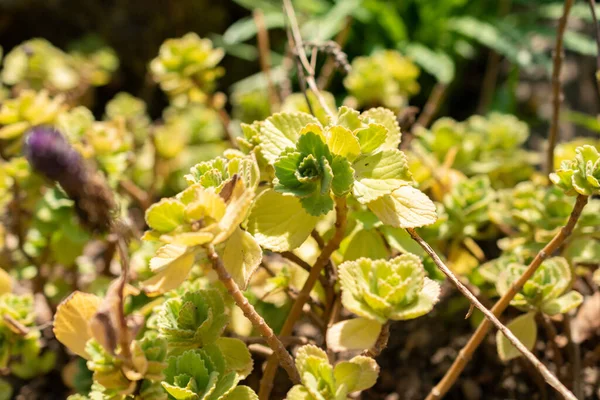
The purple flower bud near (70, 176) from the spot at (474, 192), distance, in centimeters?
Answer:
23.7 cm
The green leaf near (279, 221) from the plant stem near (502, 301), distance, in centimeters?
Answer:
9.8 cm
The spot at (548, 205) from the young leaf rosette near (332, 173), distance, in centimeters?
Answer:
14.0 cm
